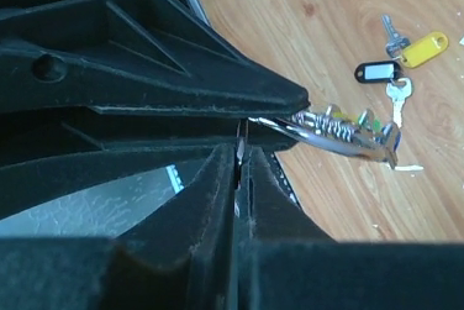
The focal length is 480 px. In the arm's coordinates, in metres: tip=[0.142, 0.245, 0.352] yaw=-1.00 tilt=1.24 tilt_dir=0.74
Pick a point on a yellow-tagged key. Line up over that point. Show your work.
Yellow-tagged key: at (432, 45)
Where the gripper would land: (414, 225)
Offset right in the image ≈ 0.035 m
Offset up in the image ≈ 0.171 m
Image right, in the arm's axes = (cos(yaw), sin(yaw)) = (cos(-1.00), sin(-1.00)) = (0.540, -0.841)
Image up, in the arm's axes = (-sin(yaw), cos(yaw)) = (0.841, 0.540)
Move = offset right · image right + offset up · image up = 0.035 · (0.540, -0.841) + 0.171 · (0.841, 0.540) = (0.163, 0.063) m
Target = tip + move = (0.142, 0.245) + (0.163, 0.063) = (0.305, 0.308) m
Length of the move = √(0.163² + 0.063²) = 0.175 m
Lined up already (within 0.02 m)? 0.175 ≥ 0.02, so no
